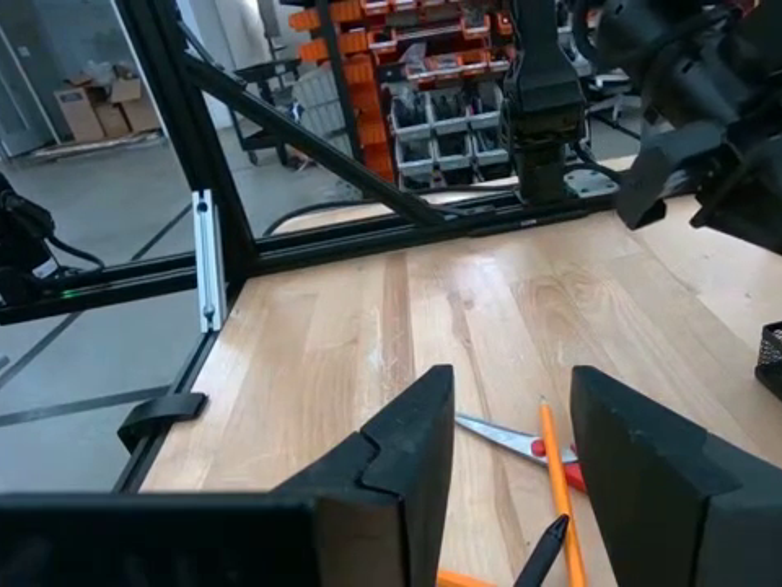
Query: Please report the up or down distance, in the wrist camera image, between the gripper's pointing line and the loose supplies at 510,437.
A) down: 13.7 centimetres
B) up: 13.7 centimetres
Result: A)
Query: Robot, how far forward along the tool axis is the loose supplies at 510,437 from your fingertips?
A) 75.3 centimetres
B) 17.3 centimetres
C) 157.0 centimetres
D) 36.1 centimetres
Result: B)
